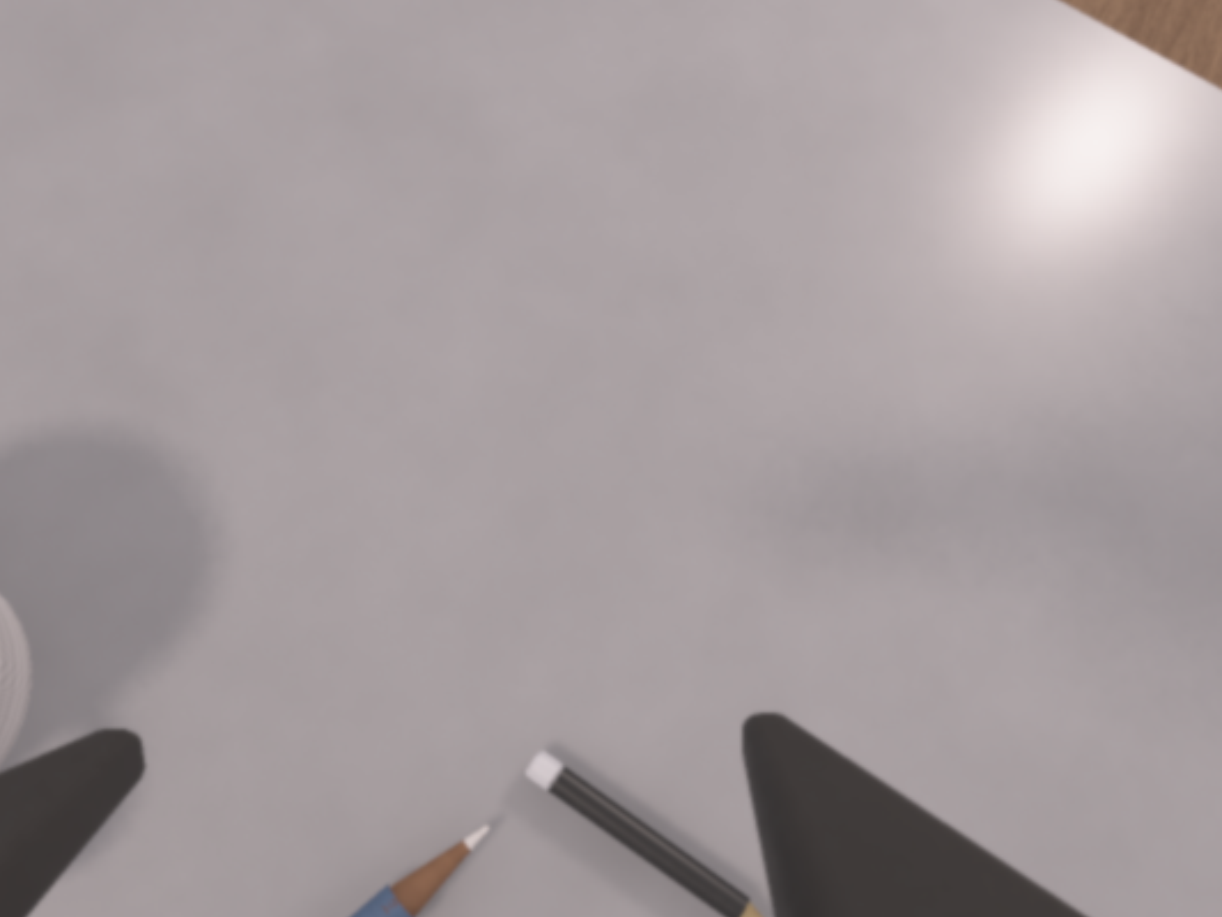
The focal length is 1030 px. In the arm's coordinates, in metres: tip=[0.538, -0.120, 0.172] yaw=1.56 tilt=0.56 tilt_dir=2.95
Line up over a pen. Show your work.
Pen: at (644, 840)
Spot straight below the gripper: (487, 786)
Error right in the picture ≈ 0.048 m
Error up in the picture ≈ -0.016 m
Picture right, in the arm's axes = (cos(yaw), sin(yaw)) = (cos(1.56), sin(1.56)) = (0.011, 1.000)
Picture up, in the arm's axes = (-sin(yaw), cos(yaw)) = (-1.000, 0.011)
Move = error right * picture right + error up * picture up = 0.048 * (0.011, 1.000) + (-0.016) * (-1.000, 0.011) = (0.017, 0.048) m
New position = tip + move = (0.538, -0.120) + (0.017, 0.048) = (0.555, -0.072) m
Length of the move = sqrt(0.017^2 + 0.048^2) = 0.051 m
Lined up before moving (within 0.02 m)? 0.051 >= 0.02, so no
